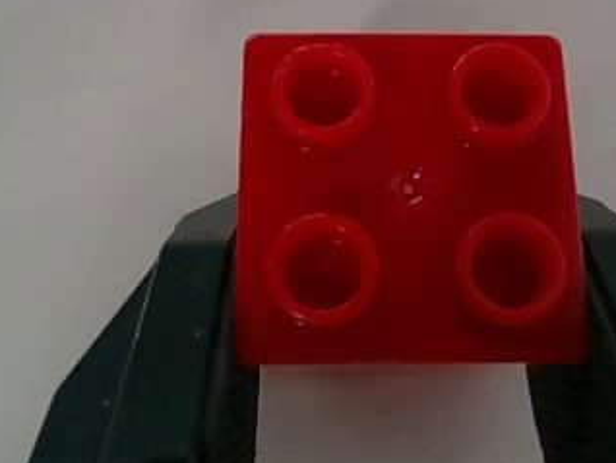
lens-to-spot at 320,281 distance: 0.071 metres.
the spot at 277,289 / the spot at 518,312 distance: 0.021 metres.
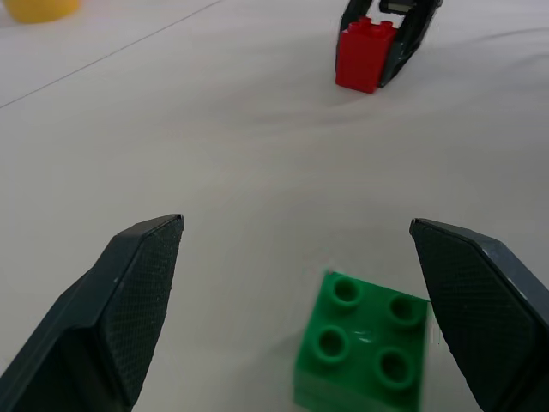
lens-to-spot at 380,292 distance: 0.106 metres.
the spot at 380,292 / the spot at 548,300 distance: 0.049 metres.
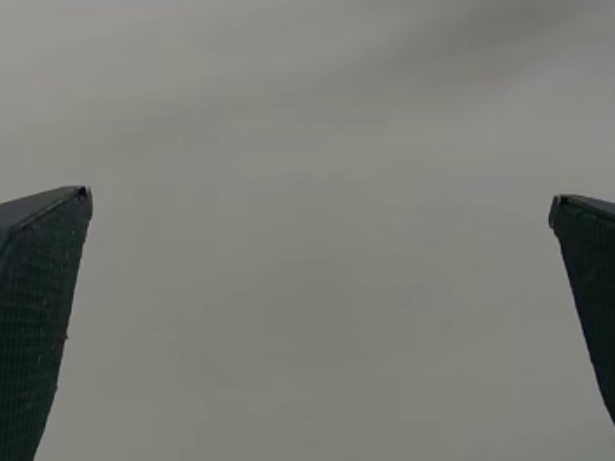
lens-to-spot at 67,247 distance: 0.091 metres.
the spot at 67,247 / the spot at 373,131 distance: 0.189 metres.
